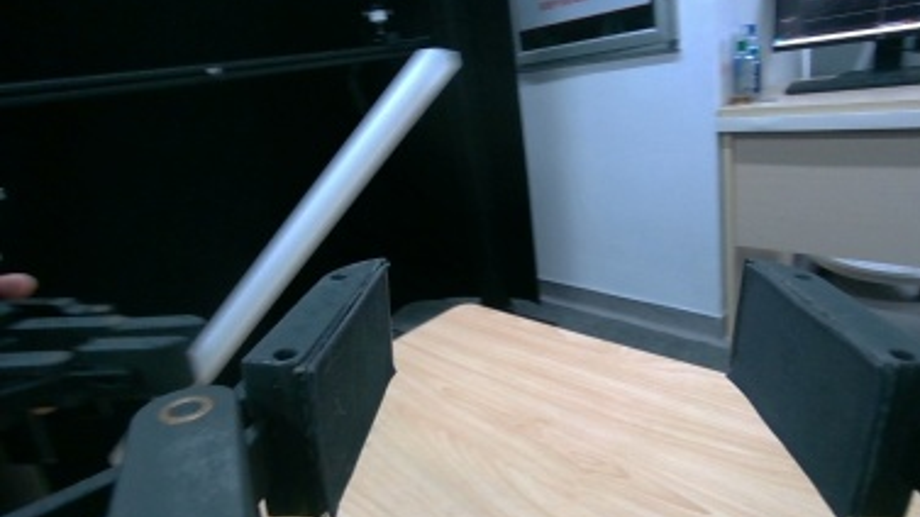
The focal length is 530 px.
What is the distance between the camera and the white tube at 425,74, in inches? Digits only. 9.2
